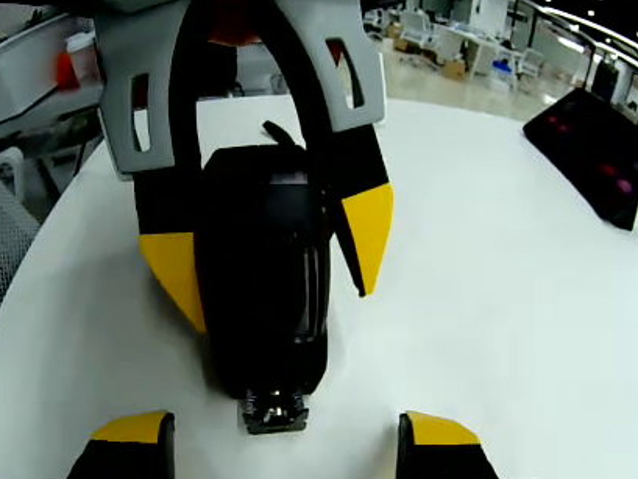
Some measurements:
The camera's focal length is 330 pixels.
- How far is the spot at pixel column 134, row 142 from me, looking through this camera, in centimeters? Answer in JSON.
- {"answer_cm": 10}
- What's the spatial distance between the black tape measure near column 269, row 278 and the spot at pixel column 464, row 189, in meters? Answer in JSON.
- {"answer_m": 0.24}
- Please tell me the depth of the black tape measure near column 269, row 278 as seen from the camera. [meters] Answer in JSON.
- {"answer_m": 0.10}
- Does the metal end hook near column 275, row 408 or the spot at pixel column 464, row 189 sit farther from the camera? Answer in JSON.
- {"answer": "spot at pixel column 464, row 189"}
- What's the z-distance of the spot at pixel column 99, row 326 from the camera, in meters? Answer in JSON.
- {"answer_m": 0.15}
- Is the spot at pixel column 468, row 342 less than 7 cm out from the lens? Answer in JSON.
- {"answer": false}
